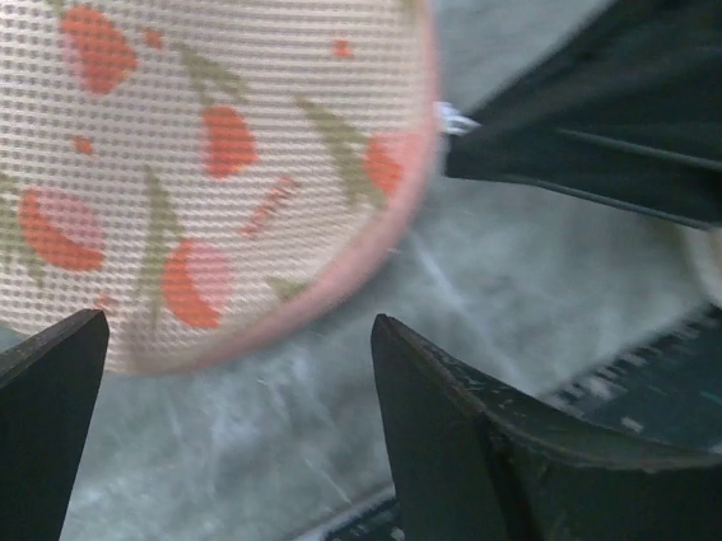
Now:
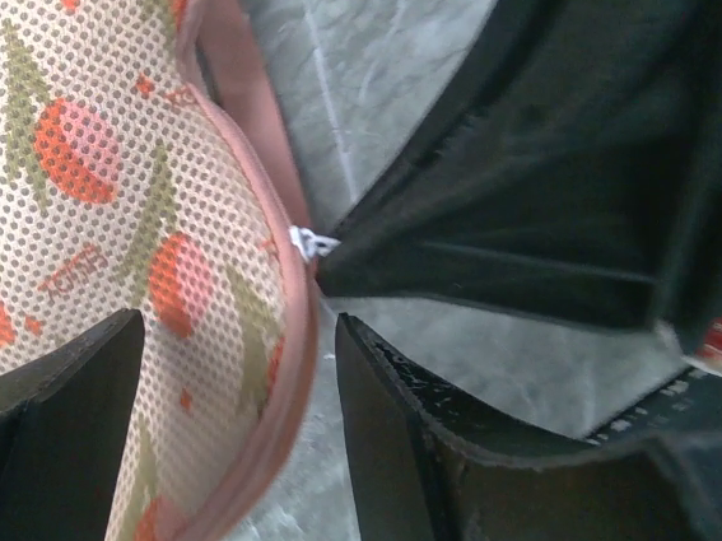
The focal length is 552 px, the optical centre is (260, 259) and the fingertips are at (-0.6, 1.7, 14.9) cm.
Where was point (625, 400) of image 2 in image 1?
[638, 334]
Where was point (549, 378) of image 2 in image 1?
[580, 303]
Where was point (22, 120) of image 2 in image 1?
out of view
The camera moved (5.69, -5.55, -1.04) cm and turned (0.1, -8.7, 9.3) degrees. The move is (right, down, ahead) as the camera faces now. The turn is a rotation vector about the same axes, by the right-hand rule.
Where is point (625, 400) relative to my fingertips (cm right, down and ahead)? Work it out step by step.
Match in image 1: (638, 334)
Lens distortion: small
Corrected for the turn = (638, 334) rotated by (-0.1, 8.7, -9.3) degrees = (785, 267)
Shift in x = 785 - 625 = 160 px
Pixels from centre = 785 - 260 = 525 px
Depth = (focal length · move right - pixels from centre · move ahead) / shift = (552 · 5.69 - 525 · (-1.04)) / 160 = (3140.88 - (-546)) / 160 = 3686.88 / 160 = 23.0 cm
Right of the camera ≈ 15.4 cm
Down from the camera ≈ 6.0 cm
Offset = (right, down, depth) - fingertips = (15.4, 6.0, 23.0) - (-0.6, 1.7, 14.9) = (16.0, 4.3, 8.1) cm
Between the fingers? no
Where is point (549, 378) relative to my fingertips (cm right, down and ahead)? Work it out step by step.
Match in image 1: (580, 303)
Lens distortion: small
Corrected for the turn = (580, 303) rotated by (-0.1, 8.7, -9.3) degrees = (707, 243)
Shift in x = 707 - 549 = 158 px
Pixels from centre = 707 - 260 = 447 px
Depth = (focal length · move right - pixels from centre · move ahead) / shift = (552 · 5.69 - 447 · (-1.04)) / 158 = (3140.88 - (-464.88)) / 158 = 3605.76 / 158 = 22.8 cm
Right of the camera ≈ 12.1 cm
Down from the camera ≈ 5.0 cm
Offset = (right, down, depth) - fingertips = (12.1, 5.0, 22.8) - (-0.6, 1.7, 14.9) = (12.7, 3.3, 7.9) cm
Between the fingers? no
